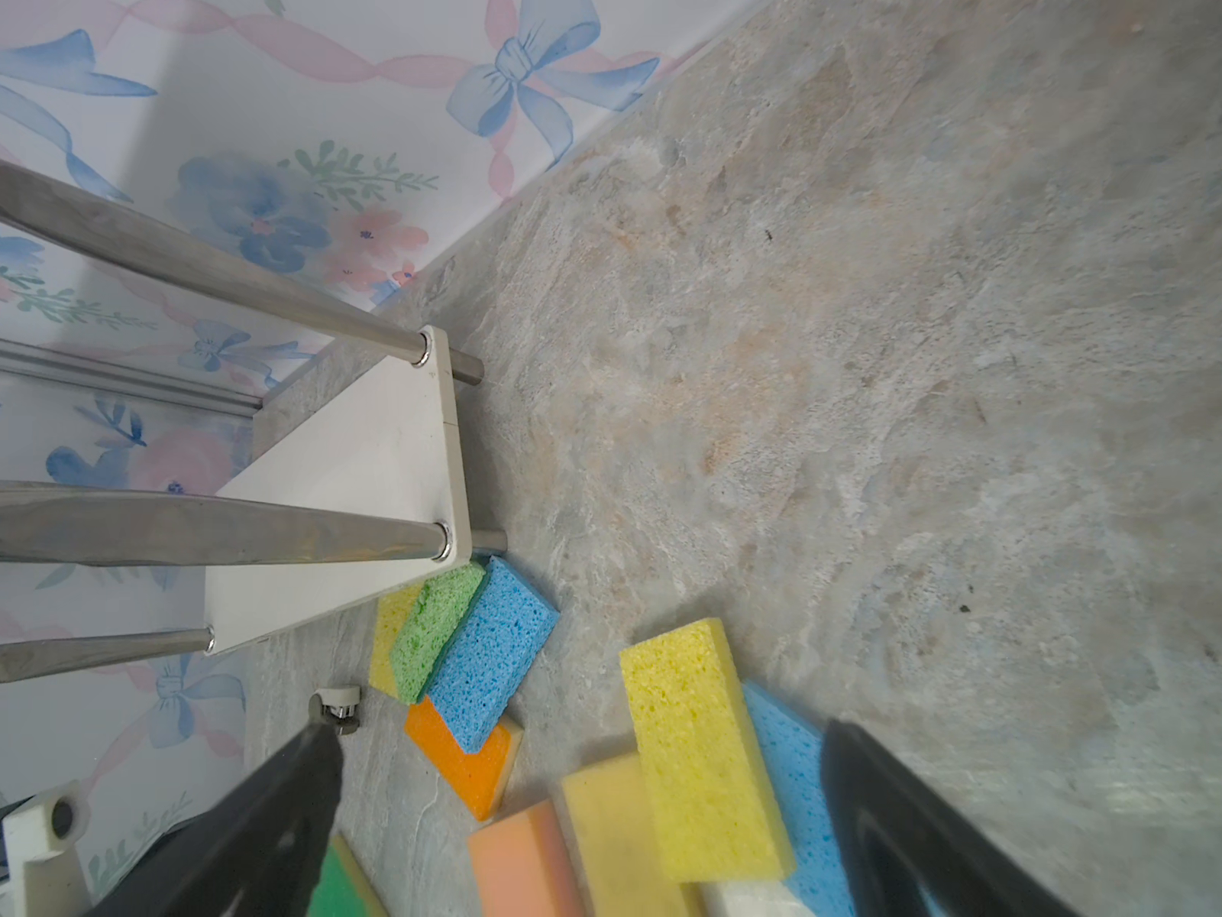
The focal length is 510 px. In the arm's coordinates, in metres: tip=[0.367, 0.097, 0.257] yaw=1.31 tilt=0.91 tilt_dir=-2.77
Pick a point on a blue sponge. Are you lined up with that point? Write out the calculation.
Blue sponge: at (509, 622)
Spot straight below the gripper: (840, 637)
Error right in the image ~ -0.235 m
Error up in the image ~ 0.001 m
Image right, in the arm's axes = (cos(yaw), sin(yaw)) = (cos(1.31), sin(1.31)) = (0.258, 0.966)
Image up, in the arm's axes = (-sin(yaw), cos(yaw)) = (-0.966, 0.258)
Move = error right * image right + error up * image up = -0.235 * (0.258, 0.966) + 0.001 * (-0.966, 0.258) = (-0.062, -0.227) m
Goal = tip + move = (0.367, 0.097) + (-0.062, -0.227) = (0.305, -0.130) m
Distance to move = sqrt((-0.062)**2 + (-0.227)**2) = 0.235 m
Lined up (within 0.02 m)? 0.235 >= 0.02, so no
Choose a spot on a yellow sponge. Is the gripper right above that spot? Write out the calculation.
Yellow sponge: at (713, 804)
Spot straight below the gripper: (840, 637)
Error right in the image ~ -0.068 m
Error up in the image ~ -0.083 m
Image right, in the arm's axes = (cos(yaw), sin(yaw)) = (cos(1.31), sin(1.31)) = (0.258, 0.966)
Image up, in the arm's axes = (-sin(yaw), cos(yaw)) = (-0.966, 0.258)
Move = error right * image right + error up * image up = -0.068 * (0.258, 0.966) + (-0.083) * (-0.966, 0.258) = (0.063, -0.087) m
Goal = tip + move = (0.367, 0.097) + (0.063, -0.087) = (0.430, 0.010) m
Distance to move = sqrt(0.063**2 + (-0.087)**2) = 0.107 m
Lined up (within 0.02 m)? 0.107 >= 0.02, so no
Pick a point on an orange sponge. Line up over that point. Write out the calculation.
Orange sponge: at (520, 857)
Spot straight below the gripper: (840, 637)
Error right in the image ~ -0.216 m
Error up in the image ~ -0.146 m
Image right, in the arm's axes = (cos(yaw), sin(yaw)) = (cos(1.31), sin(1.31)) = (0.258, 0.966)
Image up, in the arm's axes = (-sin(yaw), cos(yaw)) = (-0.966, 0.258)
Move = error right * image right + error up * image up = -0.216 * (0.258, 0.966) + (-0.146) * (-0.966, 0.258) = (0.085, -0.246) m
Goal = tip + move = (0.367, 0.097) + (0.085, -0.246) = (0.452, -0.149) m
Distance to move = sqrt(0.085**2 + (-0.246)**2) = 0.260 m
Lined up to begin with (within 0.02 m)? 0.260 >= 0.02, so no
